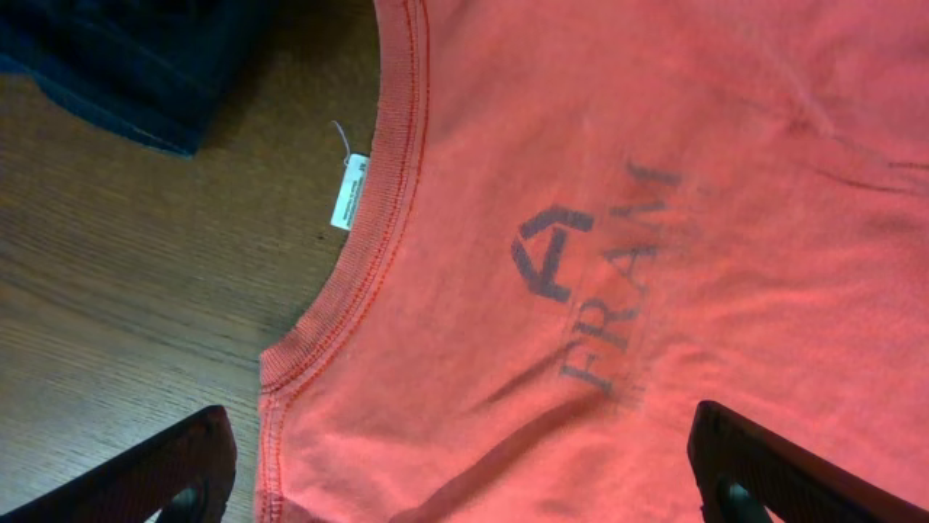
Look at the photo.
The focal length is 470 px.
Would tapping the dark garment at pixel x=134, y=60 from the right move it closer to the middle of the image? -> no
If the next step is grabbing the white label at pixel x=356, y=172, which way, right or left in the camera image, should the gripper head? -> left
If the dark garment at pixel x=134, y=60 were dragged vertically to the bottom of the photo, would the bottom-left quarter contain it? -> yes
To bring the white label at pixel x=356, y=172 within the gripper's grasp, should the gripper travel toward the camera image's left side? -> yes
